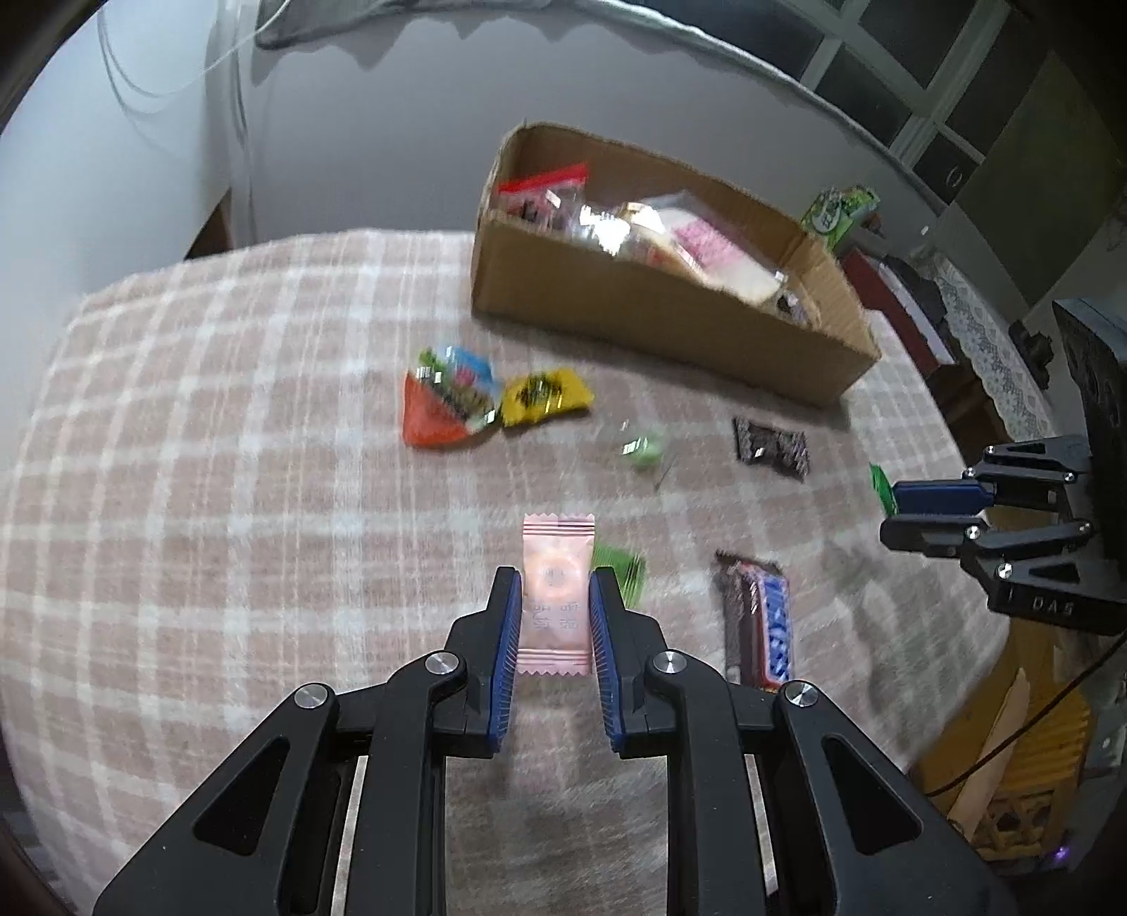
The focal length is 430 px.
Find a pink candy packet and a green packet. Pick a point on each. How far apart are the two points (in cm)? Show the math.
Pink candy packet: pixel (557, 542), depth ≈ 12.6 cm
Green packet: pixel (627, 564), depth ≈ 17.8 cm
Offset in the image plane ≈ 3.5 cm
Depth offset = 17.8 − 12.6 = 5.2 cm
Total distance = √(offset in the image plane² + depth offset²) = √(3.5² + 5.2²) = 6.3 cm
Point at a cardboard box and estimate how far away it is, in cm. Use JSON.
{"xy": [537, 277], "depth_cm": 19.3}
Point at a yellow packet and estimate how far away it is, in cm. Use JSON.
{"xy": [542, 395], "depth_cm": 19.8}
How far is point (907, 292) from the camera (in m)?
0.689
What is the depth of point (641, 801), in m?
0.131
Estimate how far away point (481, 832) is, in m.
0.113
